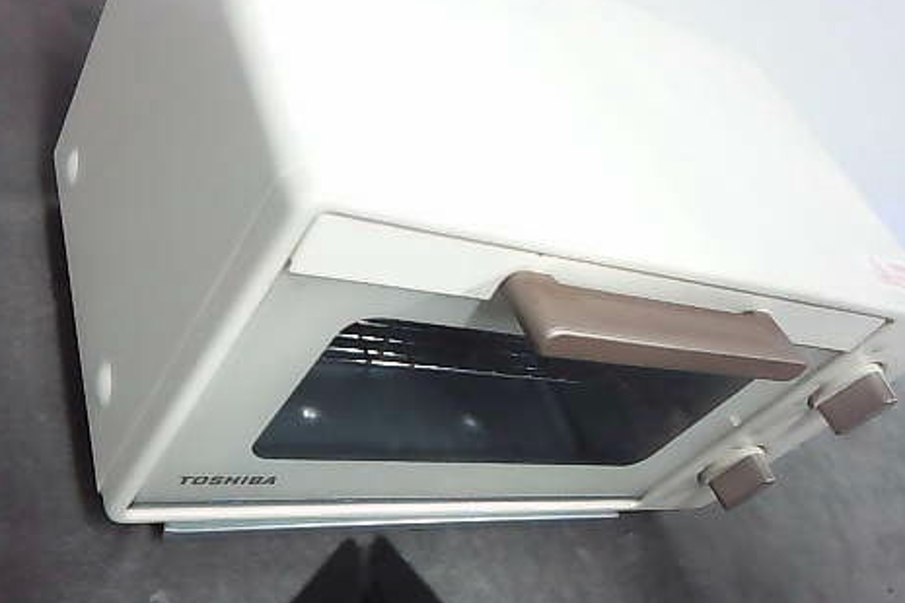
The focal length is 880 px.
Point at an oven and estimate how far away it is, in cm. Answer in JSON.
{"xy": [470, 172], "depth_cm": 27.2}
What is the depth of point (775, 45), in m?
0.799
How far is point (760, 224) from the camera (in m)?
0.360
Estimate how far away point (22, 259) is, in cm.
44.1
